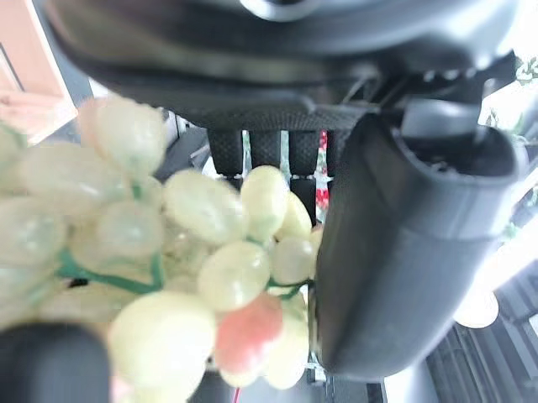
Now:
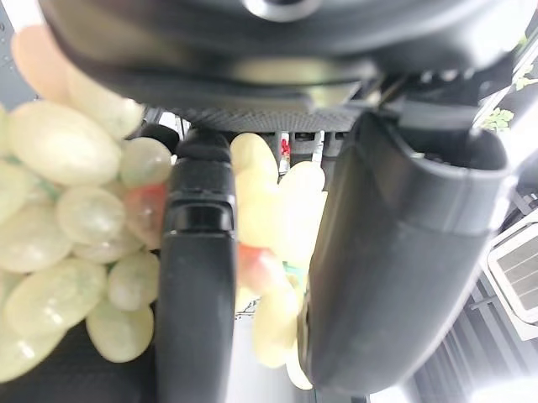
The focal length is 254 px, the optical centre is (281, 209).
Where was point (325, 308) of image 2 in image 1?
on the gripper
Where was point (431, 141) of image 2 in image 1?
on the gripper
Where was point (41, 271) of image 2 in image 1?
out of view
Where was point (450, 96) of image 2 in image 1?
on the gripper
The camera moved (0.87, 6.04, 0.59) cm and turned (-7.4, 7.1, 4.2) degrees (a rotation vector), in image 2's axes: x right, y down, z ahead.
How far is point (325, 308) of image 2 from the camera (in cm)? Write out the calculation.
Match in image 1: it moves with the camera, so can't triangulate
Depth by eye ≈ 7.8 cm
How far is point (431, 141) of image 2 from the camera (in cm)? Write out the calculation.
Match in image 1: it moves with the camera, so can't triangulate
Depth by eye ≈ 5.8 cm
